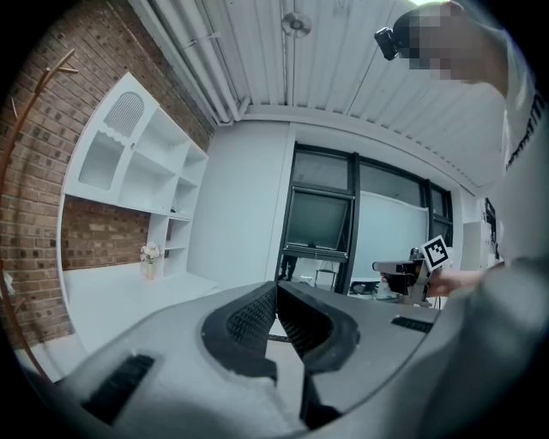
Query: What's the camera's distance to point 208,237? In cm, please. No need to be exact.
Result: Approximately 140 cm.
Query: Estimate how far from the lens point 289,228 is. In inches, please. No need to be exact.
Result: 71 in or so.
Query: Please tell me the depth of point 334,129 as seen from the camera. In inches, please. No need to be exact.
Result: I'd say 58 in.
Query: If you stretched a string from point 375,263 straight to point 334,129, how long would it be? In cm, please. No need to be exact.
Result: Roughly 186 cm.
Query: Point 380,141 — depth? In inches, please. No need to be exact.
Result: Somewhere near 55 in.
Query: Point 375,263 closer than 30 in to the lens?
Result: yes
